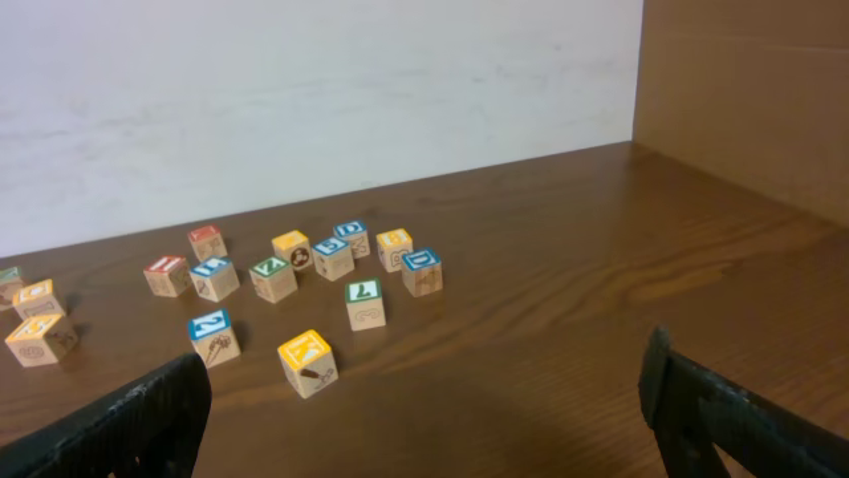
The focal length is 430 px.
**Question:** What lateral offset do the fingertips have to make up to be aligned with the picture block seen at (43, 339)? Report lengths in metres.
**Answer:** Left: 0.311 metres

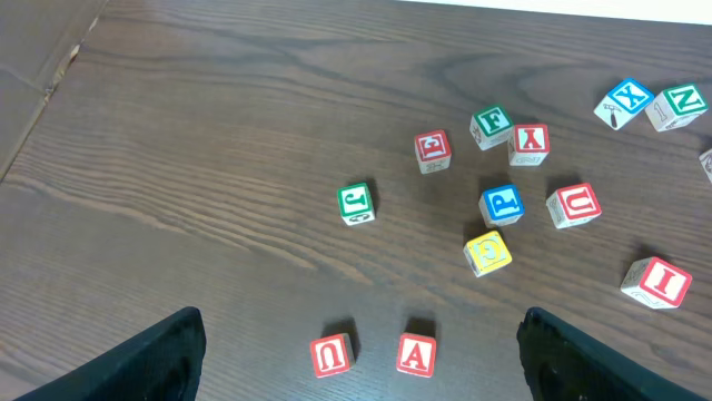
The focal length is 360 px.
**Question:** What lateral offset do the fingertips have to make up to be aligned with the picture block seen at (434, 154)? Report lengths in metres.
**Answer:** Right: 0.074 metres

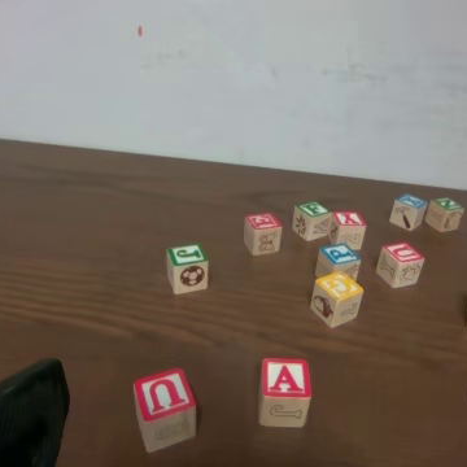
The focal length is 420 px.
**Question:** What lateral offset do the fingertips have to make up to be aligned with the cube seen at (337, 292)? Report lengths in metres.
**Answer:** Right: 0.057 metres

